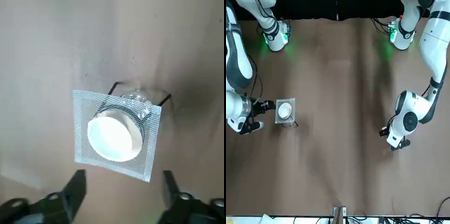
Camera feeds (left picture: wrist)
In the image seen by the wrist camera, must the arm shift upward or downward to aim at the white crucible near 115,137?
Looks like up.
Is the white crucible near 115,137 right of the gripper or left of it?
Hmm, left.
If I'm looking through this camera, how far away is the white crucible near 115,137? Measure in cm.
It's about 24.4cm away.
